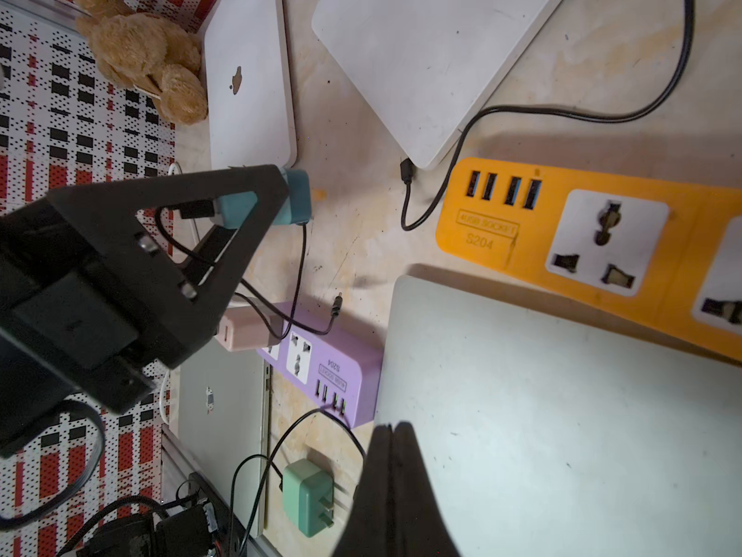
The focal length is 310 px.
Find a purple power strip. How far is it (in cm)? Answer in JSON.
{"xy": [333, 366], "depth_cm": 23.8}
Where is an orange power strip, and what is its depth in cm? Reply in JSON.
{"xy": [704, 262], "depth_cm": 10.7}
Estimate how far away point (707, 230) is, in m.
0.11
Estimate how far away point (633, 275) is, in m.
0.12
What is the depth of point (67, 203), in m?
0.09
